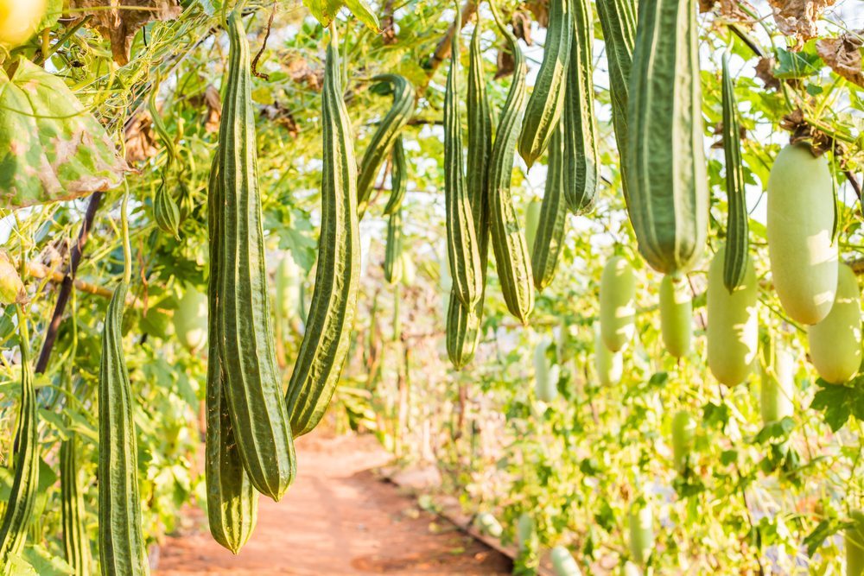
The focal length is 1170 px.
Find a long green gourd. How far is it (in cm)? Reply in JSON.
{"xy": [249, 292], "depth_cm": 102.1}
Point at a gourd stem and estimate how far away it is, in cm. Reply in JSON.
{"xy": [125, 237], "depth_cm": 117.5}
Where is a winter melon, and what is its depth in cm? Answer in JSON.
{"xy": [802, 234], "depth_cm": 145.3}
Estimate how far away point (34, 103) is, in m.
1.051
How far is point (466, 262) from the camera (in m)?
1.202
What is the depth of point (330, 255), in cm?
106.9
